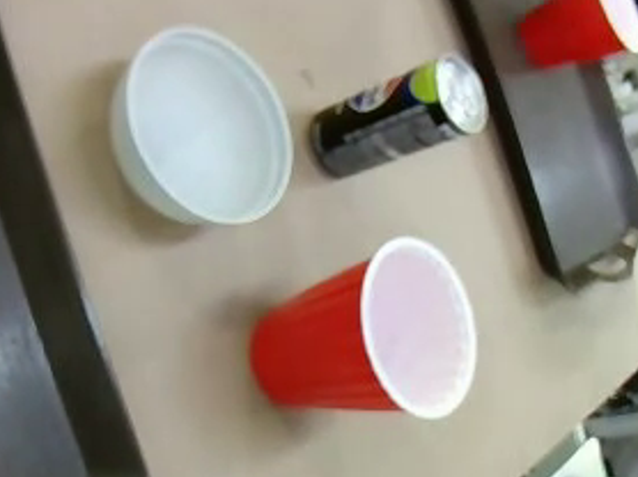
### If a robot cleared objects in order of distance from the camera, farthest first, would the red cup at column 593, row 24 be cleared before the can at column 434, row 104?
yes

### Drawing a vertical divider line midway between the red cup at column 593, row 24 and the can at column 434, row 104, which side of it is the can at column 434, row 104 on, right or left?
left

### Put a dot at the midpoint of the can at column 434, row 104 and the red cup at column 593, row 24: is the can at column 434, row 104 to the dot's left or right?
left

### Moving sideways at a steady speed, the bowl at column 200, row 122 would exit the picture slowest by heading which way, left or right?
right

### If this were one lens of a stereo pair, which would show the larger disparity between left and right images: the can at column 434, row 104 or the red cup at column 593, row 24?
the can

